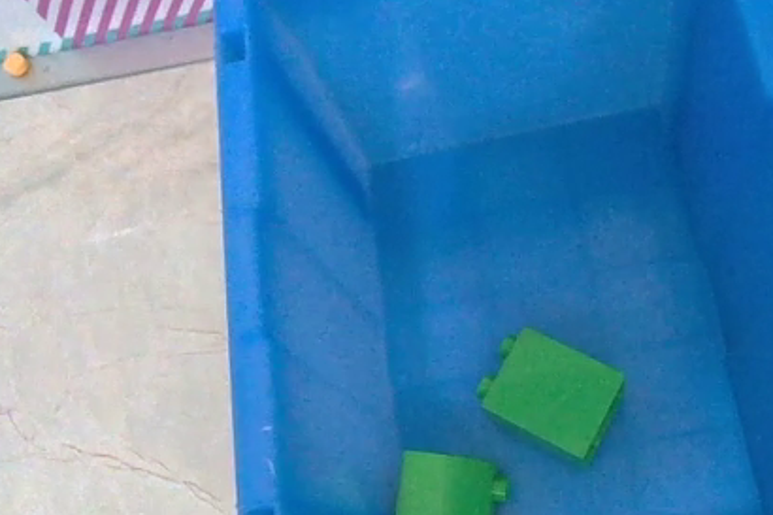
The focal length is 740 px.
The true width of the green lego at x=551, y=391 is 4.0 centimetres.
Looking at the blue plastic tray at x=509, y=114 and the green lego at x=551, y=391, the one further back is the blue plastic tray.
In the real scene, the blue plastic tray at x=509, y=114 and the green lego at x=551, y=391 are separated by 11.6 centimetres, point to point.
